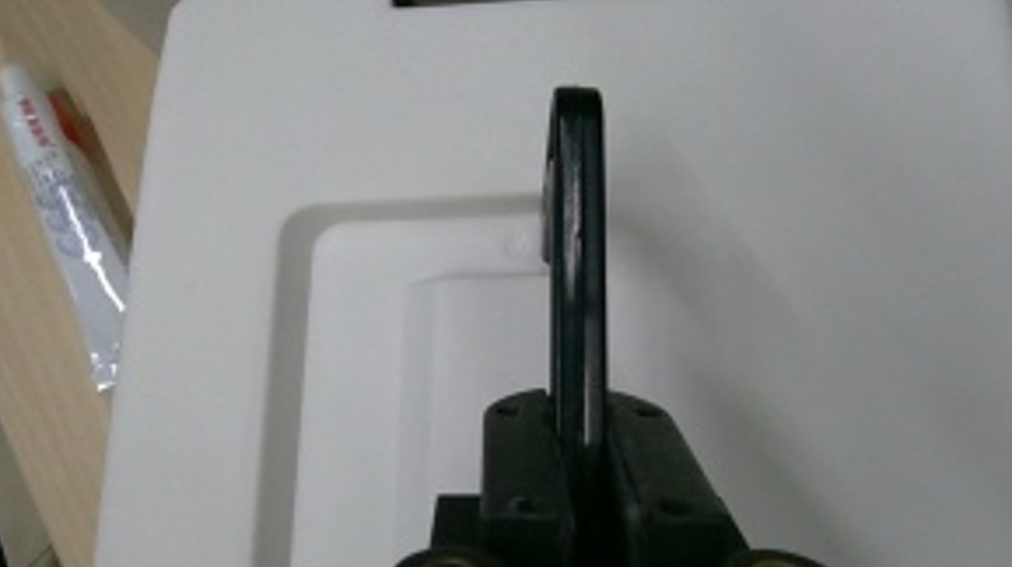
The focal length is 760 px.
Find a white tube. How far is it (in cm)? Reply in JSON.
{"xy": [78, 225], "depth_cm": 26.9}
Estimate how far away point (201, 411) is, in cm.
16.0
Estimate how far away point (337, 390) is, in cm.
16.2
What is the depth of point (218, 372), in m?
0.161
